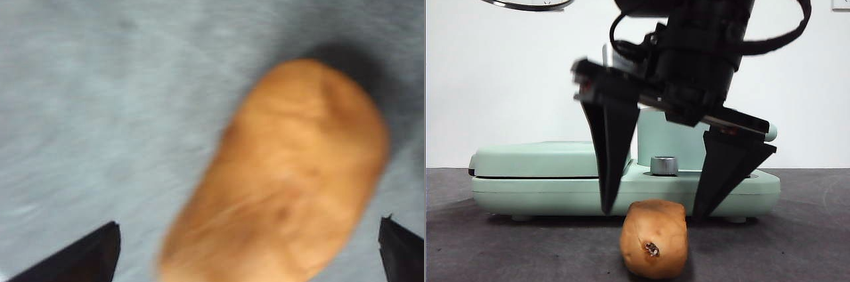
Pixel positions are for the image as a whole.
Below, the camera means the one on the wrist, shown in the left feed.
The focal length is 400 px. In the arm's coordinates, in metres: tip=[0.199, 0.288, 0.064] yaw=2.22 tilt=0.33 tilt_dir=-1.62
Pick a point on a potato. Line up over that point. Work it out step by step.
Potato: at (273, 192)
Where the gripper would land: (252, 233)
Error right in the picture ≈ 0.007 m
Error up in the picture ≈ 0.014 m
Picture right, in the arm's axes = (cos(yaw), sin(yaw)) = (cos(2.22), sin(2.22)) = (-0.605, 0.797)
Picture up, in the arm's axes = (-sin(yaw), cos(yaw)) = (-0.797, -0.605)
Move = error right × picture right + error up × picture up = 0.007 × (-0.605, 0.797) + 0.014 × (-0.797, -0.605) = (-0.015, -0.003) m
Goal = tip + move = (0.199, 0.288) + (-0.015, -0.003) = (0.184, 0.285) m
Distance to move = √((-0.015)² + (-0.003)²) = 0.015 m
Lined up before the move (within 0.02 m)? 0.015 < 0.02, so yes
